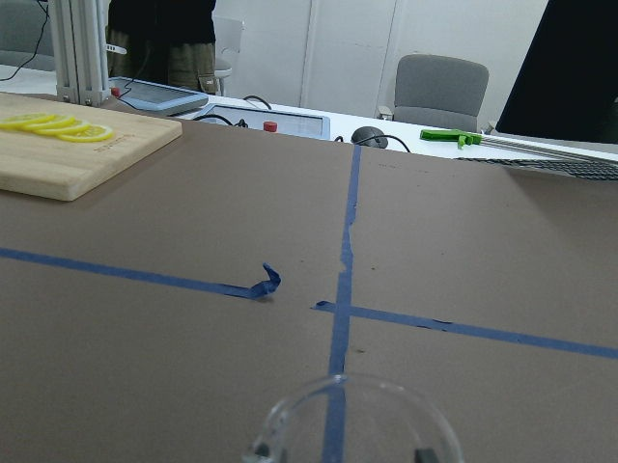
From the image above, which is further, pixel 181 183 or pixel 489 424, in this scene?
pixel 181 183

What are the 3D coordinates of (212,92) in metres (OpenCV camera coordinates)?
(-0.377, -0.536, 1.732)

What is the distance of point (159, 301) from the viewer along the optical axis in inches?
10.99

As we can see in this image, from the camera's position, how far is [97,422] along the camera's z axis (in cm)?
19.9

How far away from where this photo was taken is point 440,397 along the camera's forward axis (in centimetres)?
23.7

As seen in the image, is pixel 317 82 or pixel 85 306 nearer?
pixel 85 306

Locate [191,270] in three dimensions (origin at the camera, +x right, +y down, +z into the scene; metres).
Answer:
(-0.083, 0.029, 0.314)

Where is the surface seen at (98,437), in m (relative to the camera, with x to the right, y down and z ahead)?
(-0.091, 0.090, 0.192)

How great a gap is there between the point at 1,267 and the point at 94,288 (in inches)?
2.60

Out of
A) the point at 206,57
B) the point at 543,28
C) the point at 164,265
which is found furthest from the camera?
the point at 206,57

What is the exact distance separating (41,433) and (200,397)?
68 mm

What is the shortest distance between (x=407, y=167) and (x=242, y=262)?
1.081ft

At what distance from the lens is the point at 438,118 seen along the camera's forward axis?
2.19m

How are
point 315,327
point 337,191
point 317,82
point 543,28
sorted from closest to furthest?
point 315,327 → point 337,191 → point 543,28 → point 317,82

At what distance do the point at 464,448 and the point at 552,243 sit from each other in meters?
0.29

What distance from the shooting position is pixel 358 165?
57.1 centimetres

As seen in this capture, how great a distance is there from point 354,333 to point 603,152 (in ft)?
4.15

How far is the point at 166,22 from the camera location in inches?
60.43

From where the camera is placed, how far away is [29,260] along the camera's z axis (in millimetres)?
302

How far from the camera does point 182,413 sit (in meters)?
0.21

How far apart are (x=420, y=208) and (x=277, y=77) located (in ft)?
7.21

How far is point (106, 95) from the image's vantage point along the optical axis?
643mm

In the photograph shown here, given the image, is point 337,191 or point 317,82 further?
point 317,82
